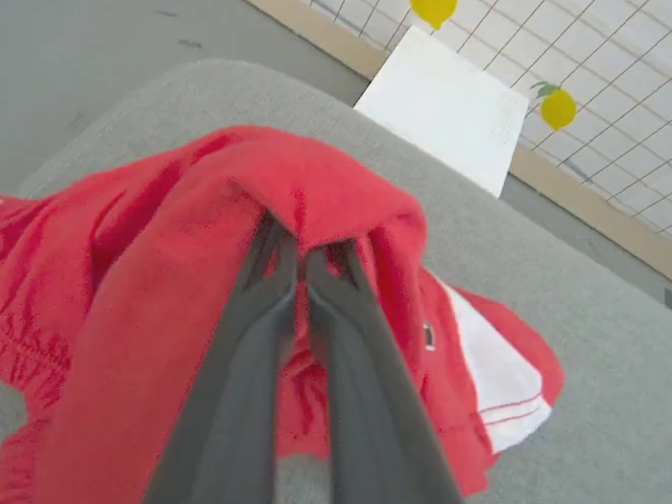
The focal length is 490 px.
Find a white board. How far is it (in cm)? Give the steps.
Location: (447, 107)
Endpoints: (383, 66), (514, 147)
Span in pixels = sqrt((514 - 383)**2 + (147 - 66)**2) = 154 px
Actual span ~ 21.5 cm
Distance = focal length * actual span / span in pixels = 490 * 21.5 / 154 = 68.4 cm
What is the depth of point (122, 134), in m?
0.288
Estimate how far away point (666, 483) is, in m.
0.240
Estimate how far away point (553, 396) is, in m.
0.219
